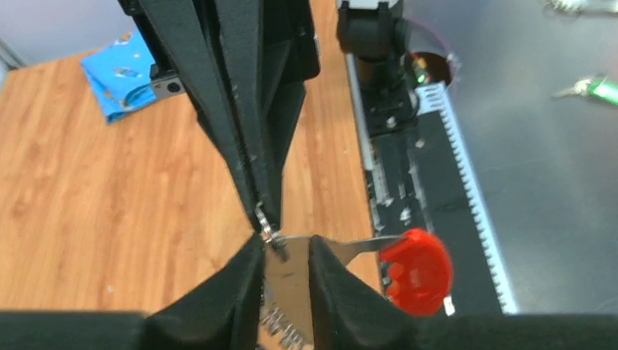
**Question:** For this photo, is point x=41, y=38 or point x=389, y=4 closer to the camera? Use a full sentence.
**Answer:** Comparing point x=41, y=38 with point x=389, y=4, the nearer to the camera is point x=389, y=4.

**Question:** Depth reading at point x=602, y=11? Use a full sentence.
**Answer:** In this image, the depth of point x=602, y=11 is roughly 64.5 cm.

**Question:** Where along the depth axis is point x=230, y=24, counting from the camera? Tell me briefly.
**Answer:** The depth of point x=230, y=24 is 14.1 cm.

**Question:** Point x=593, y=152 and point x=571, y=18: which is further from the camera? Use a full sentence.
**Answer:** Depth comparison of point x=593, y=152 and point x=571, y=18: the farther is point x=571, y=18.

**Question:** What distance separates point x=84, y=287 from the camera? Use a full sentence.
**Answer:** As far as I can tell, point x=84, y=287 is 56.6 cm from the camera.

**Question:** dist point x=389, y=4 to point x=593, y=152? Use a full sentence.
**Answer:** A straight line from point x=389, y=4 to point x=593, y=152 would be 30.2 cm long.

